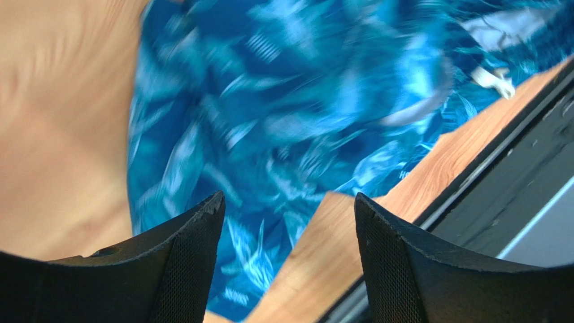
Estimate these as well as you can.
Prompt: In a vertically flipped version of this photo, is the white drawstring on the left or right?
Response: right

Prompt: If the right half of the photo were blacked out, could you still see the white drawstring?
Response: no

